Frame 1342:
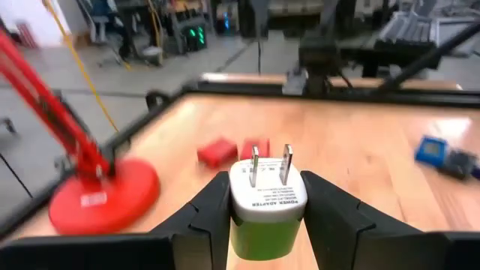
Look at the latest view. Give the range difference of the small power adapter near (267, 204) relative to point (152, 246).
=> ~4.9 cm
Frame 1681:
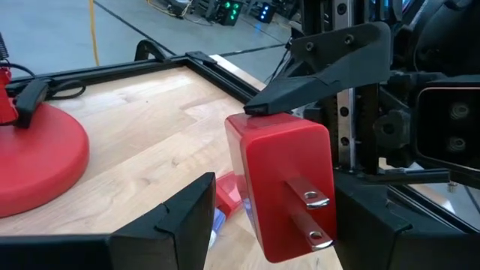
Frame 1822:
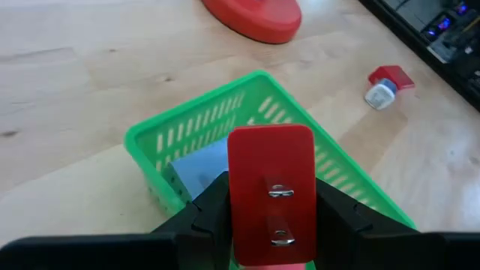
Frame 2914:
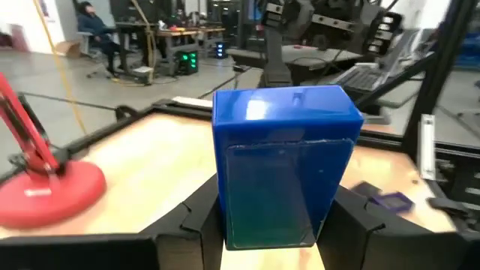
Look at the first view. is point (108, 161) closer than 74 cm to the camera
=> yes
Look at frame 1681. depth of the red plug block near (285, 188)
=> ~8.0 cm
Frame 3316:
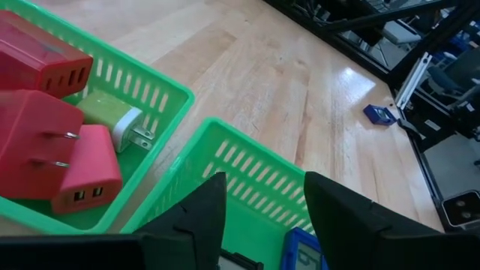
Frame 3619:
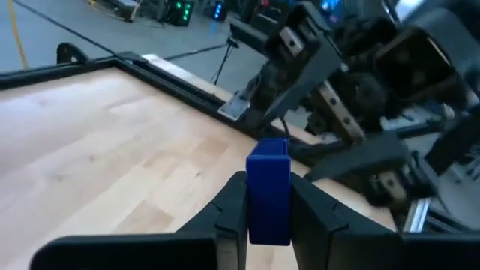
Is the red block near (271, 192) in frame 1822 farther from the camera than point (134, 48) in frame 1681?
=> no
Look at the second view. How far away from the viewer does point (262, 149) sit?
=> ~7.7 cm
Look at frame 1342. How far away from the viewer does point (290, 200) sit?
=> ~8.6 cm
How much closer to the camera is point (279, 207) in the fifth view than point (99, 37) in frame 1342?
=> 411.5 cm
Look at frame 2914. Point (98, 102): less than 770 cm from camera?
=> yes
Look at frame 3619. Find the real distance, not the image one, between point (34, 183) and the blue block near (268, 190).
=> ~31.8 cm
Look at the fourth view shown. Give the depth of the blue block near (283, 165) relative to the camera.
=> ~6.5 cm
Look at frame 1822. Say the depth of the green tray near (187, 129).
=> ~14.1 cm
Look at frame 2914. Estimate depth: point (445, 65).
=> ~50.1 cm
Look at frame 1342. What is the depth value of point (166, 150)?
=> ~46.4 cm
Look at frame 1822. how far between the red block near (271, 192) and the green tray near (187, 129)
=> ~8.2 cm
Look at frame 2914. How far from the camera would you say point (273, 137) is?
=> ~6.0 cm
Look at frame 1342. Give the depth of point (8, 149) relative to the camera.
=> ~214.5 cm
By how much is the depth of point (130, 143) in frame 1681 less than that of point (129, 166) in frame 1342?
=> 5.9 cm
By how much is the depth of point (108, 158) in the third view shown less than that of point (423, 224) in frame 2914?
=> 23.0 cm
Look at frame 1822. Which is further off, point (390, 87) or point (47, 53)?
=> point (390, 87)
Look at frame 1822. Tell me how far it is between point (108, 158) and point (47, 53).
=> ~9.2 cm
